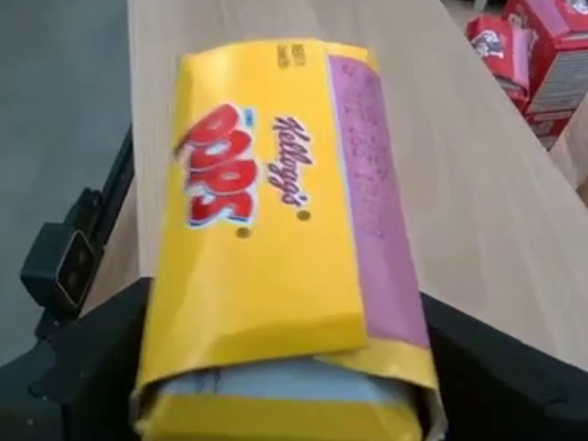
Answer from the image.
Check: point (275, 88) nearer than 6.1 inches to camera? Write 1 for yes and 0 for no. 1
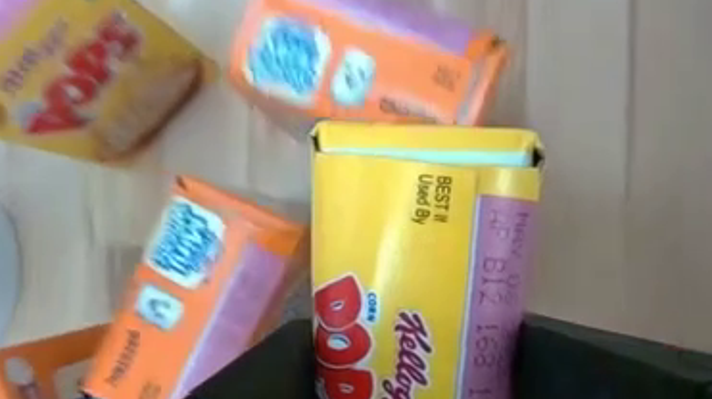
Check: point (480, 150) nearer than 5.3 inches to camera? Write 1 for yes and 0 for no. 1
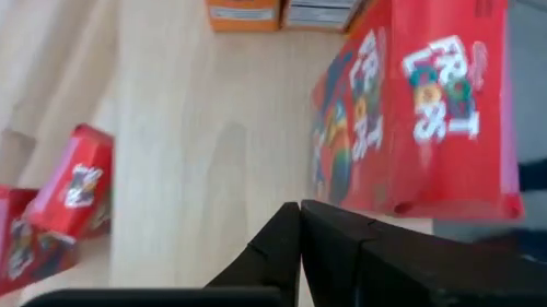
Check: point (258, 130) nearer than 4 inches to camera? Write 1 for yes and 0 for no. 0
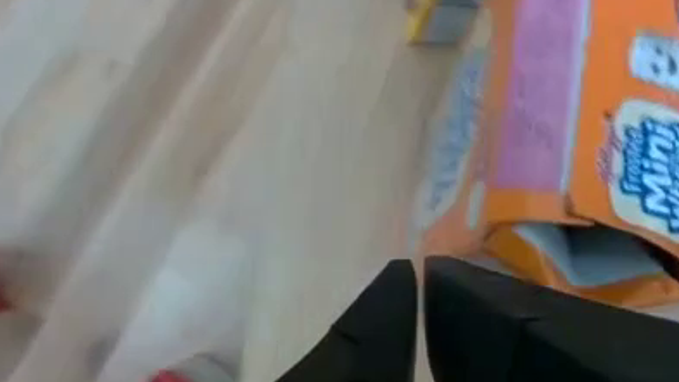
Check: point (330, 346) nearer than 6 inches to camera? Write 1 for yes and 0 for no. 1
